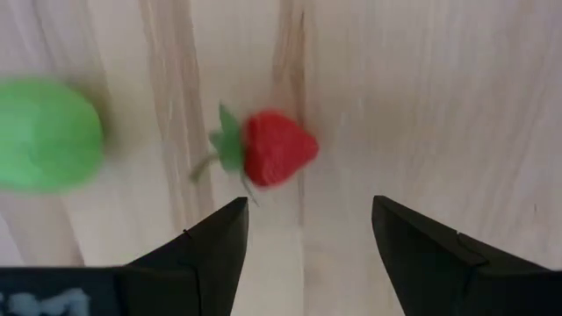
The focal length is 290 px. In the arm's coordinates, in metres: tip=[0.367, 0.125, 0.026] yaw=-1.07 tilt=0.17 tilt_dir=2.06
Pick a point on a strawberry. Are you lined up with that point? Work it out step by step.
Strawberry: at (272, 149)
Spot straight below the gripper: (314, 176)
Error right in the image ≈ -0.016 m
Error up in the image ≈ 0.020 m
Image right, in the arm's axes = (cos(yaw), sin(yaw)) = (cos(-1.07), sin(-1.07)) = (0.480, -0.877)
Image up, in the arm's axes = (-sin(yaw), cos(yaw)) = (0.877, 0.480)
Move = error right * image right + error up * image up = -0.016 * (0.480, -0.877) + 0.020 * (0.877, 0.480) = (0.010, 0.024) m
Target = tip + move = (0.367, 0.125) + (0.010, 0.024) = (0.377, 0.149) m
Distance to move = sqrt(0.010^2 + 0.024^2) = 0.026 m
Lined up (within 0.02 m)? 0.026 >= 0.02, so no
